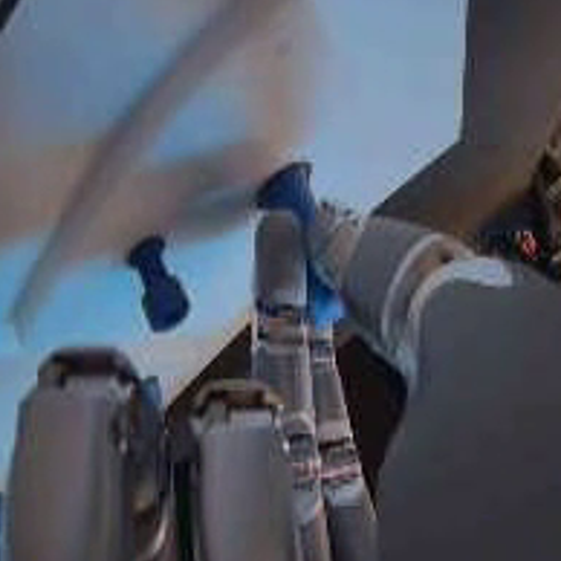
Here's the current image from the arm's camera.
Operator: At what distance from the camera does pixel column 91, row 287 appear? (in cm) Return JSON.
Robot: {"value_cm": 12.3}
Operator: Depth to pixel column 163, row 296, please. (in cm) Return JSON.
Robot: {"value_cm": 11.7}
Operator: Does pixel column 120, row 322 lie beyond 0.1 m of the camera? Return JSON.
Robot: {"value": true}
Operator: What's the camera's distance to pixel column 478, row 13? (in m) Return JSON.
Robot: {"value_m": 0.127}
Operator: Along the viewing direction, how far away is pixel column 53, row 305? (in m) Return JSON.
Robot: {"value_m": 0.115}
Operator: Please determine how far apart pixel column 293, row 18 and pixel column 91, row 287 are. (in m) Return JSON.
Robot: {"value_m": 0.086}
